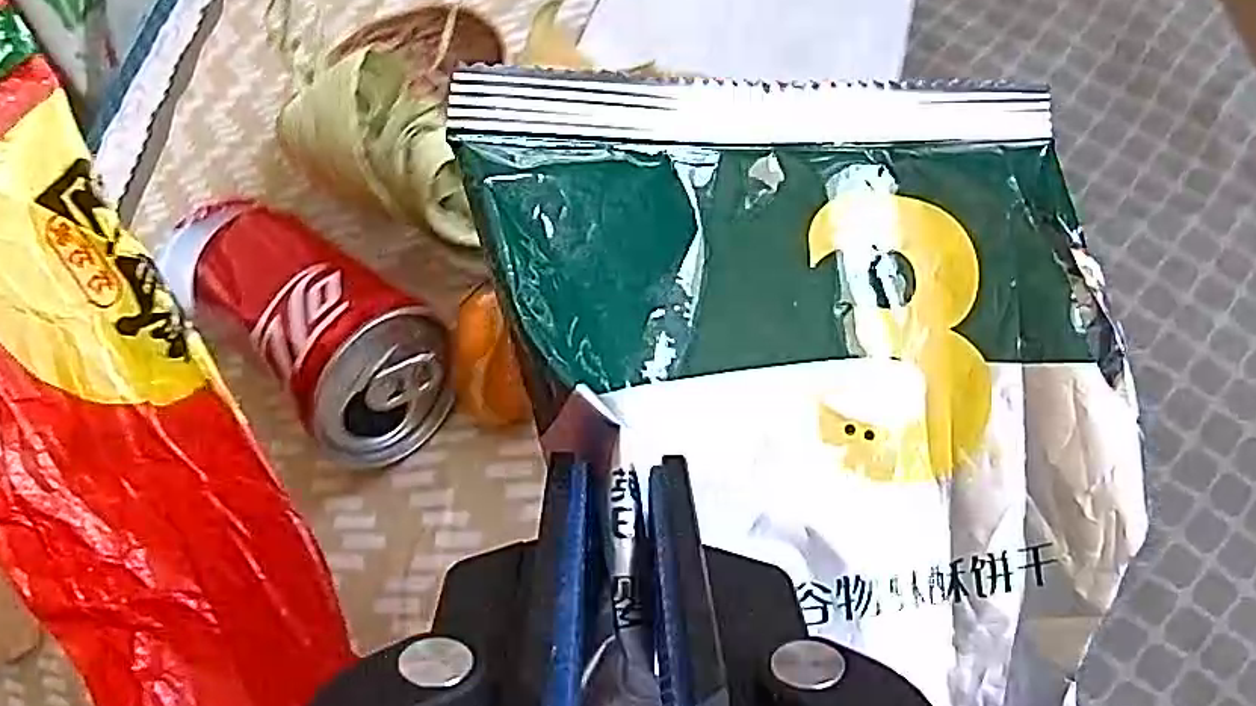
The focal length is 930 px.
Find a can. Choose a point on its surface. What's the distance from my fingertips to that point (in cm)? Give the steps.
Where the fingertips would meet: pixel (623, 508), depth ≈ 12.9 cm
Can: pixel (365, 353), depth ≈ 26.8 cm
Ahead = object depth − fingertip depth = 26.8 − 12.9 = 13.9 cm
Right of the fingertips ≈ -7.5 cm
Down from the fingertips ≈ -0.7 cm
Total distance = √(ahead² + right² + down²) = √(13.9² + (-7.5)² + (-0.7)²) = 15.8 cm
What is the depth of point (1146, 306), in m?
0.23
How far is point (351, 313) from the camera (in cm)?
26.7
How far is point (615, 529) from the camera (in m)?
0.11
